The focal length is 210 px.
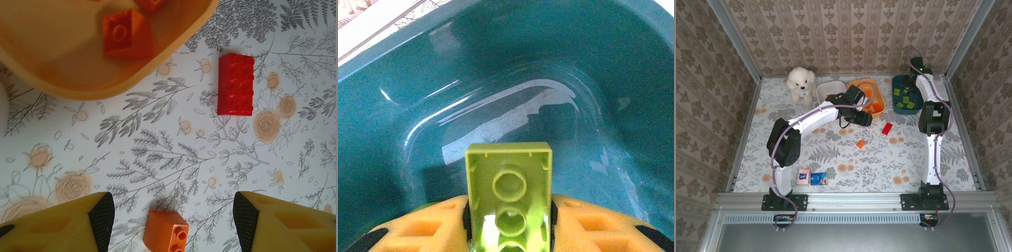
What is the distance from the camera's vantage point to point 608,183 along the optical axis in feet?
0.382

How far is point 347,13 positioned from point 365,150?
131 millimetres

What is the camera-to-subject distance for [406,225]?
2.50 inches

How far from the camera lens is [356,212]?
105 millimetres

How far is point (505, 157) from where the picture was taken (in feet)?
0.270

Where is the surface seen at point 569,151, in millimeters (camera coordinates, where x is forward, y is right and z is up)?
(120, 37, -15)

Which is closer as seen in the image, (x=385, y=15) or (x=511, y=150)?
(x=511, y=150)

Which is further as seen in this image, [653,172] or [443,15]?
[653,172]

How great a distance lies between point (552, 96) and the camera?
12.1cm

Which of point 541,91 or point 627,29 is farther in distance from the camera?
point 541,91

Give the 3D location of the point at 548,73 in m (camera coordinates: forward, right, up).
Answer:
(0.116, 0.023, 0.029)

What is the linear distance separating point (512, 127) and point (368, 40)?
135 mm

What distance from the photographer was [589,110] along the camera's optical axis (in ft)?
0.381

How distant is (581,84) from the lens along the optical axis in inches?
4.47

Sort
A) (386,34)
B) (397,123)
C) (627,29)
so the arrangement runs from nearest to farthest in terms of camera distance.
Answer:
1. (627,29)
2. (397,123)
3. (386,34)

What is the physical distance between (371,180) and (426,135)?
4.0 centimetres

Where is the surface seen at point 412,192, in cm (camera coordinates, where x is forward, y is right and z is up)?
(13.3, -6.2, -4.4)

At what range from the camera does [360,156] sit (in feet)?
0.348

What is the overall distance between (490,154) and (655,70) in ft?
0.215

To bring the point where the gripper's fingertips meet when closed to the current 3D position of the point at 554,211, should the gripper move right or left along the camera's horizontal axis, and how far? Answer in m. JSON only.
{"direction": "right", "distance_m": 0.017}

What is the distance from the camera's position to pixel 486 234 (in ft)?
0.283

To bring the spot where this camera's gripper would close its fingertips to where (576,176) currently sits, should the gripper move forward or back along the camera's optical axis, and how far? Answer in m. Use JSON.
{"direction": "forward", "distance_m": 0.027}

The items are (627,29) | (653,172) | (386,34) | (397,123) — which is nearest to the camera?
(627,29)

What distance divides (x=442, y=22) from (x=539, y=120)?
7.4 centimetres

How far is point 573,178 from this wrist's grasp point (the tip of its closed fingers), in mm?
47

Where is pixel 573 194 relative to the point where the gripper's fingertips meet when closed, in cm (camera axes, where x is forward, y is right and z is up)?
(2.8, 3.8, -0.5)

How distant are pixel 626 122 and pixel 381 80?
0.116 meters
